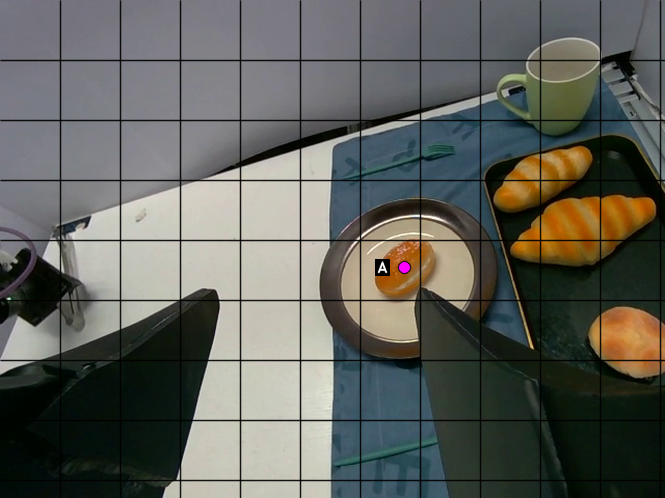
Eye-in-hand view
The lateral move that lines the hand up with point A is 9.1 cm to the right.
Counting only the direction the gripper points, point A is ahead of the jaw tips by 21.6 cm.
